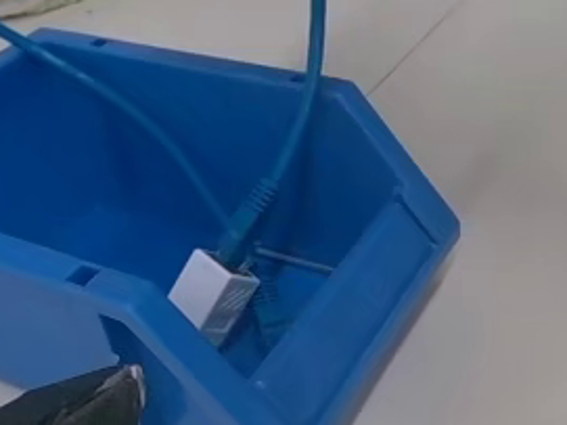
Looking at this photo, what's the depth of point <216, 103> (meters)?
The estimated depth of point <216, 103> from the camera is 0.310 m.
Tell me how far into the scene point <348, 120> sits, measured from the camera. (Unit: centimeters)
Point <348, 120> sits 28.7 cm from the camera.
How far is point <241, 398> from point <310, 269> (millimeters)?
The straight-line distance between point <241, 398> and point <310, 269> is 113 mm.
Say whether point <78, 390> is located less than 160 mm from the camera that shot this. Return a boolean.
True
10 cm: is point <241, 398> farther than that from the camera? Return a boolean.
True
